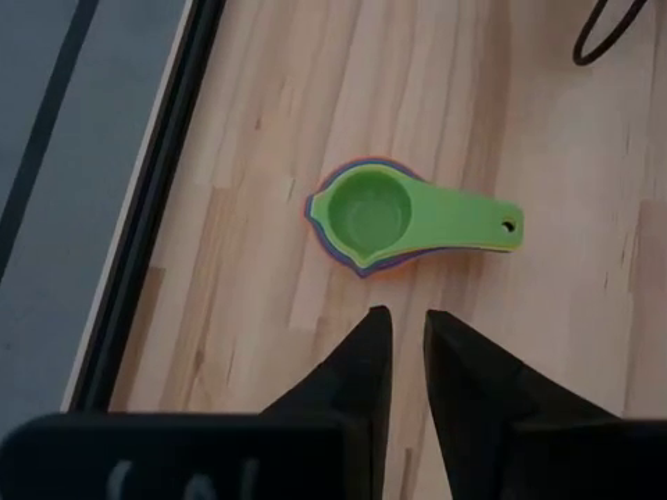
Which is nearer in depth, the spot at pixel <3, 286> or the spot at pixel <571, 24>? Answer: spot at pixel <571, 24>
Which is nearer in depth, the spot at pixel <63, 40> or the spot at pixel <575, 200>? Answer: spot at pixel <575, 200>
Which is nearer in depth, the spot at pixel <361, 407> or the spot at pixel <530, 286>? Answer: spot at pixel <361, 407>
